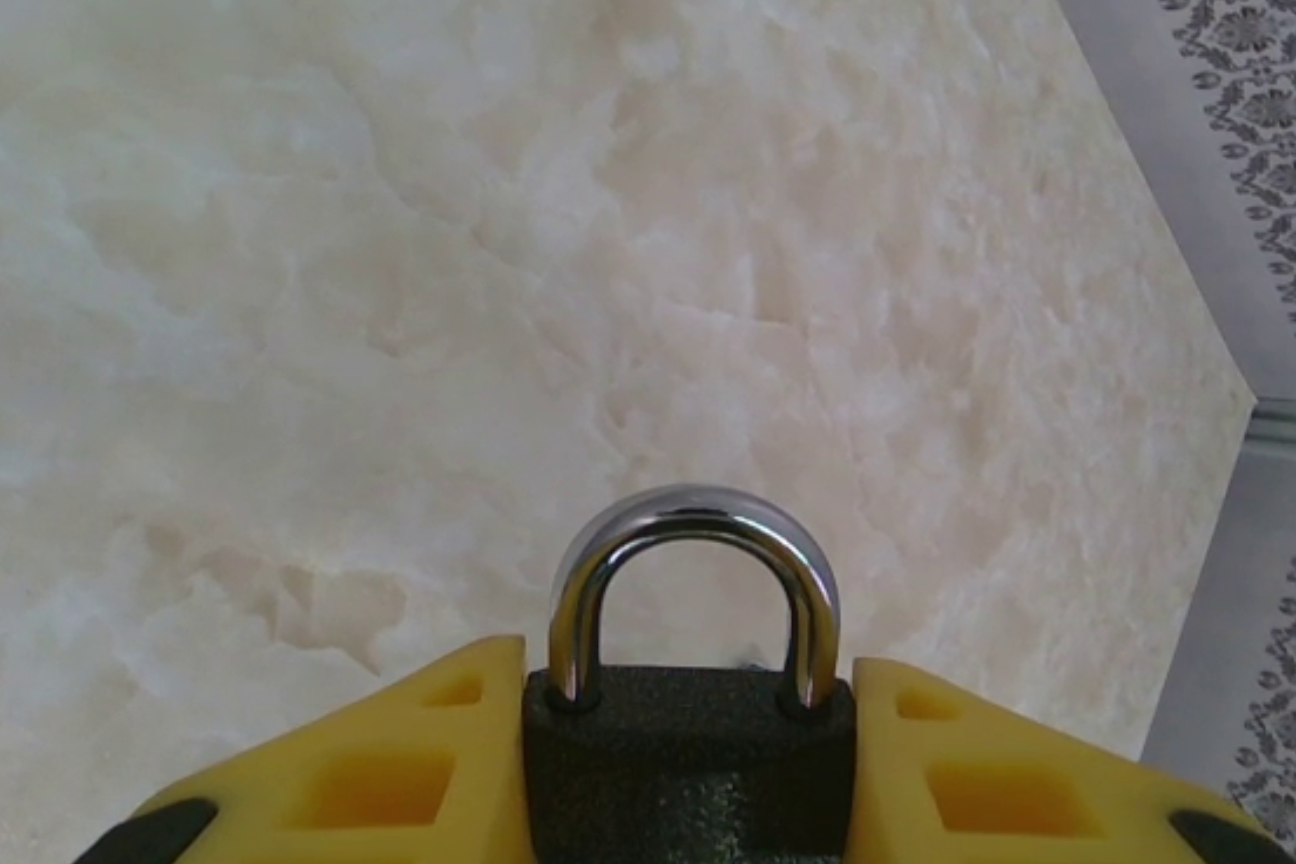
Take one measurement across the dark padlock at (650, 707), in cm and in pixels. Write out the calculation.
True span: about 2.9 cm
Endpoints: (524, 707), (853, 707)
Span in pixels = 853 - 524 = 329 px
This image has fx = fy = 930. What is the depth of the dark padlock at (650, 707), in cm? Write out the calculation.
Distance from the camera = focal length * true span / span in pixels = 930 * 2.9 / 329 = 8.2 cm
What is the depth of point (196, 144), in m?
0.230
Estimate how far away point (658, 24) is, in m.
0.320
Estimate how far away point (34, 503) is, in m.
0.214
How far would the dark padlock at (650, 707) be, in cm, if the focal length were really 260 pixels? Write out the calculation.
Distance from the camera = focal length * true span / span in pixels = 260 * 2.9 / 329 = 2.3 cm
